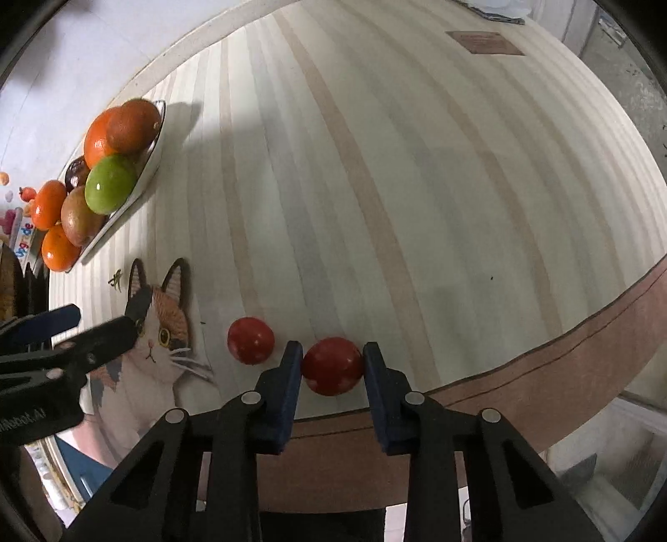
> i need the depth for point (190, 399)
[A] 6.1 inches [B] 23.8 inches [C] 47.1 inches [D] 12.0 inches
A
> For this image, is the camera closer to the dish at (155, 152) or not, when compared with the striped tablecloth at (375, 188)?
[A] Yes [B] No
B
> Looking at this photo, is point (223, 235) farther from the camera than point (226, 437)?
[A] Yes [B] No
A
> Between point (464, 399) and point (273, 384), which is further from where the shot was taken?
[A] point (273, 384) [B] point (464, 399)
B
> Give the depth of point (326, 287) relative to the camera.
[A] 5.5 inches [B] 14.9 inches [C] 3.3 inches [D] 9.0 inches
A
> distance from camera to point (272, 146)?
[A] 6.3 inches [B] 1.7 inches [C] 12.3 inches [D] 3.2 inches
A
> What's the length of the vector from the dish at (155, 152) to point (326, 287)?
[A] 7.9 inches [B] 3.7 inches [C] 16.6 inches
A
